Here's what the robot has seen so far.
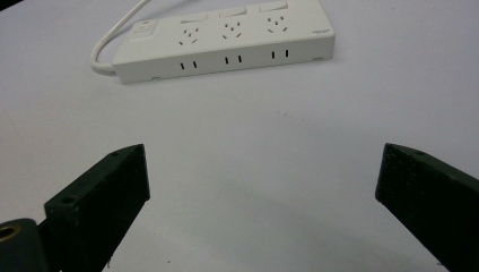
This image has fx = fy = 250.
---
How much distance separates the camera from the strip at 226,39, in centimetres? 23 cm
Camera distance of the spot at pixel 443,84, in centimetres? 19 cm
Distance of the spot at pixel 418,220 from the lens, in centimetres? 8 cm
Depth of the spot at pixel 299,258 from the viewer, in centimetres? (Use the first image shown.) 13 cm
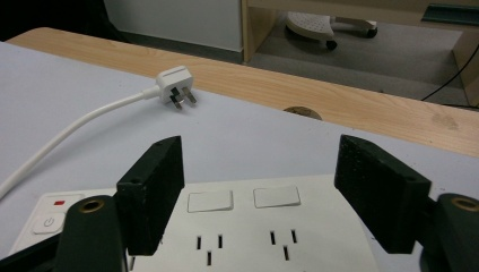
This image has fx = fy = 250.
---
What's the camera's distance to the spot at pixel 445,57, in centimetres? 146 cm
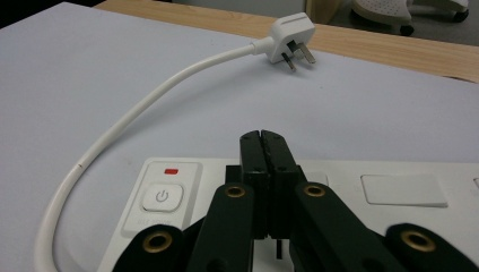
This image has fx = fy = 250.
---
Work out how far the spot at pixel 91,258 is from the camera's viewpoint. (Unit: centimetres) 12 cm
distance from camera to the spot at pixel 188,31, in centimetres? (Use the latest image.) 28 cm
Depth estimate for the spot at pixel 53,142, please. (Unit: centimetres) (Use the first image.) 21 cm
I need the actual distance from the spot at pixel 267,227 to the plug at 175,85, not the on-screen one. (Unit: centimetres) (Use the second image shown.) 17 cm
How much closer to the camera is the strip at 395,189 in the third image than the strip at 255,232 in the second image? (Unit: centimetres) 5 cm
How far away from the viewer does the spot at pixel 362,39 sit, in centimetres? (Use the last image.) 27 cm
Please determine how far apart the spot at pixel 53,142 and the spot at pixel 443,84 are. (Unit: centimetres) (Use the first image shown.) 32 cm
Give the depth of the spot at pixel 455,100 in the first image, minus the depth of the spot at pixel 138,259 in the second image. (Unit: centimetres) 4 cm
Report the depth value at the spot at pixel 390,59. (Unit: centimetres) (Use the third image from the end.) 22 cm
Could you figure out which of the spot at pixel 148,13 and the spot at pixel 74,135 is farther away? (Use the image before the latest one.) the spot at pixel 148,13
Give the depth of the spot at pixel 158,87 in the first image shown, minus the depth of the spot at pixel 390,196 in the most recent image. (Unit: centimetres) 14 cm
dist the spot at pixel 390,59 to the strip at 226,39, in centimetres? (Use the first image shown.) 15 cm
